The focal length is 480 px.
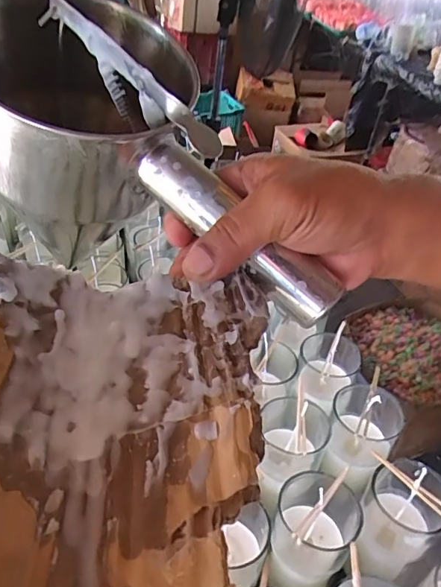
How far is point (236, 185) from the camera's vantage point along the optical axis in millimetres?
268

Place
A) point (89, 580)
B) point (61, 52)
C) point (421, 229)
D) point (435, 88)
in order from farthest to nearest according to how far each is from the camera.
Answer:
point (435, 88) → point (61, 52) → point (421, 229) → point (89, 580)

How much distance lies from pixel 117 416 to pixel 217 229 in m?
0.102

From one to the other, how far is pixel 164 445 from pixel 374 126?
2490 millimetres

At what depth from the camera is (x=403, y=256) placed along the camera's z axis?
261mm

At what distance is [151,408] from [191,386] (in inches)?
0.80

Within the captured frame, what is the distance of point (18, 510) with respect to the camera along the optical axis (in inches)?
5.59

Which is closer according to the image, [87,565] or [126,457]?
[87,565]

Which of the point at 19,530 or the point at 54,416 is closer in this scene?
the point at 19,530

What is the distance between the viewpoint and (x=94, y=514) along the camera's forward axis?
0.152 metres

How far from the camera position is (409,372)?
1.341 meters

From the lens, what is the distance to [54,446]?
16.4cm

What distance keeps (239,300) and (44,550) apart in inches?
5.55

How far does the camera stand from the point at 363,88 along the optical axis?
2.328 meters

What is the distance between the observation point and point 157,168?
0.258 meters

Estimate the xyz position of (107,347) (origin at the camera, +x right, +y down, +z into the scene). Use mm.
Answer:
(-48, 23, 203)

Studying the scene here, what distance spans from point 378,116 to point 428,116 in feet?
0.765

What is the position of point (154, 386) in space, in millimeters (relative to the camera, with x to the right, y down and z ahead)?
(-27, 38, 194)

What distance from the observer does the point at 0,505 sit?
140 mm

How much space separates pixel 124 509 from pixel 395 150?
237.1cm

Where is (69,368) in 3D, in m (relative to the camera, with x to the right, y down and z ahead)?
(-0.060, 0.030, 0.189)

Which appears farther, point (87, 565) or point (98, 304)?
point (98, 304)

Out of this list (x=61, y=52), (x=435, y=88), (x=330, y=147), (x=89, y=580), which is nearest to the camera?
(x=89, y=580)
